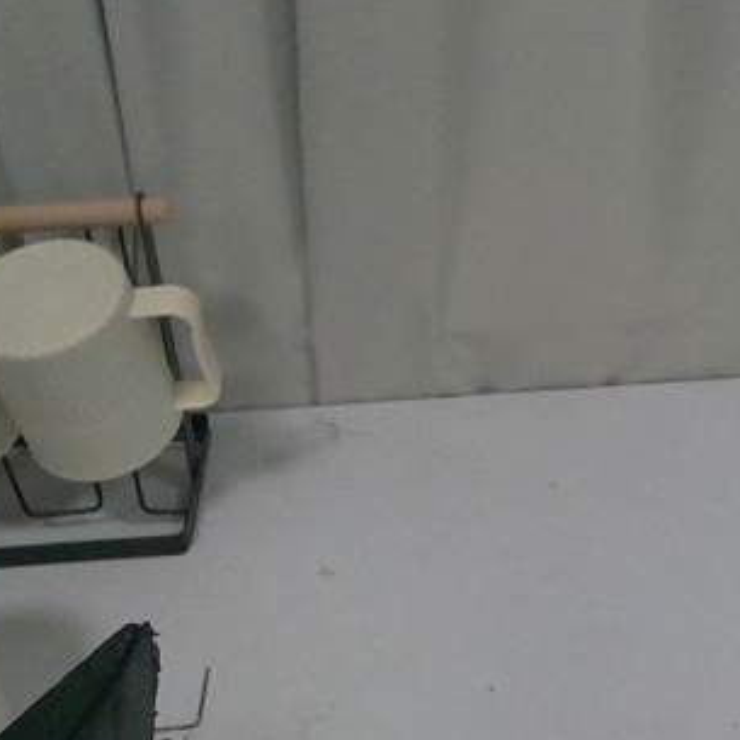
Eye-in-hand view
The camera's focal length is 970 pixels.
### How wide is the cup at (57, 326), so I know how far to open the claw? Tell me briefly.
For the cup at (57, 326), the width is 100 millimetres.

### depth of the cup at (57, 326)
Tell me briefly.
In camera coordinates, the cup at (57, 326) has a depth of 426 millimetres.

